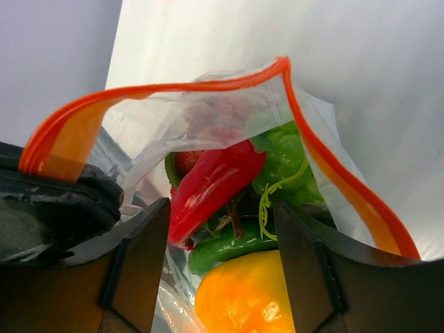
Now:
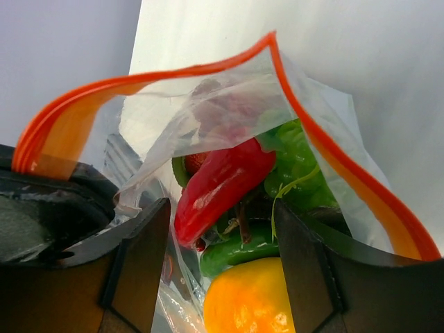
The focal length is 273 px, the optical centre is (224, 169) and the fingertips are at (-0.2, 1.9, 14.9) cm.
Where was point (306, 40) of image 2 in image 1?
[292, 46]
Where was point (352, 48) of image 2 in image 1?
[337, 57]
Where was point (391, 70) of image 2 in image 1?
[373, 81]
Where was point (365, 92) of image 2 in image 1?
[346, 101]
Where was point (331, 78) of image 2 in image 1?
[314, 85]
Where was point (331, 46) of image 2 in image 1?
[317, 54]
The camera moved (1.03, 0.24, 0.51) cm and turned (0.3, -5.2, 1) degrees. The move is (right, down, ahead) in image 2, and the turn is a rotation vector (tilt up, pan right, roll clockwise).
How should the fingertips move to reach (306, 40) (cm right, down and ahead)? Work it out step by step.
Match in image 1: (292, 46)
Lens distortion: small, but the parallax is too slight for a reliable depth
Depth by eye ~ 24.2 cm
Right of the camera ~ 7.3 cm
Down from the camera ~ -11.6 cm
From the fingertips = (right, down, depth) - fingertips = (7.3, -11.6, 24.2) - (-0.2, 1.9, 14.9) = (7.5, -13.5, 9.3) cm
Would the fingertips close on that exact spot? no
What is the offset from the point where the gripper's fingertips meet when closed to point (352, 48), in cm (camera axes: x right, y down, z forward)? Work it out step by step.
Match in image 1: (337, 57)
Lens distortion: small, but the parallax is too slight for a reliable depth
Depth by eye ~ 21.2 cm
Right of the camera ~ 10.1 cm
Down from the camera ~ -9.6 cm
From the fingertips = (right, down, depth) - fingertips = (10.1, -9.6, 21.2) - (-0.2, 1.9, 14.9) = (10.3, -11.5, 6.3) cm
Would the fingertips close on that exact spot? no
